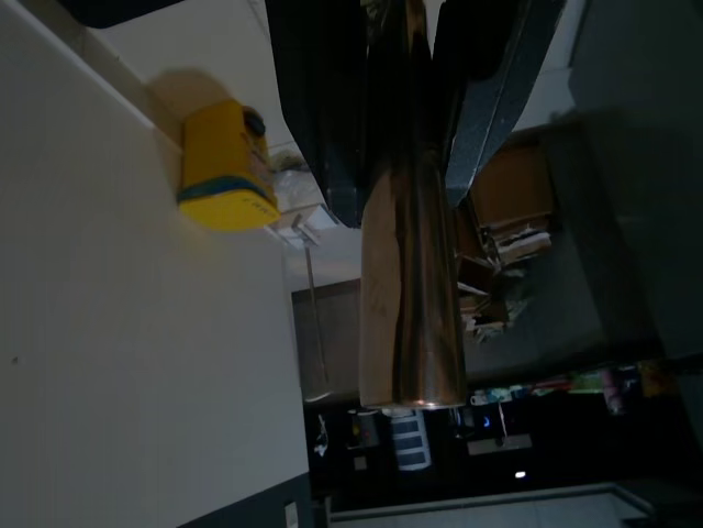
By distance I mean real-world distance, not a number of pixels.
Prompt: how far point column 103, row 47 from point column 343, row 217
Roughly is fine. Use a full sentence.
Response: From point column 103, row 47 to point column 343, row 217 it is 98 cm.

Prompt: how far point column 679, row 332 from point column 370, row 188
Roughly is fine. Use a full sentence.
Response: From point column 679, row 332 to point column 370, row 188 it is 101 cm.

Prompt: how far point column 281, row 168 from point column 103, row 87
Roughly is fine. Use a full sentence.
Response: From point column 281, row 168 to point column 103, row 87 it is 54 cm.

Prompt: From the camera, how far is point column 103, row 87? Roughly is fine. Use a full sentence.
Response: The picture puts point column 103, row 87 at a depth of 82 cm.

Prompt: is point column 679, row 332 closer than 40 cm to the camera
Response: no

Prompt: Does point column 281, row 168 appear deeper in the image than point column 409, row 195?
Response: yes

Prompt: Point column 370, row 188 is how far from the camera? Roughly is fine. Use a full sentence.
Response: The distance from the camera to point column 370, row 188 is 8 cm.

Prompt: i need the depth for point column 343, row 217
Roughly is fine. Use a full sentence.
Response: Seen from the camera, point column 343, row 217 lies at a depth of 9 cm.

